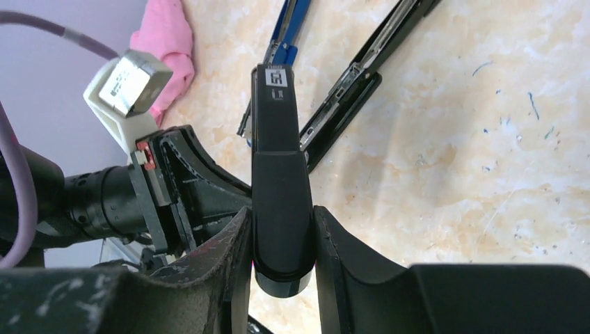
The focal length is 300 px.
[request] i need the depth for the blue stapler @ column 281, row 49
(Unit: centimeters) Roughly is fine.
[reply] around 40 cm
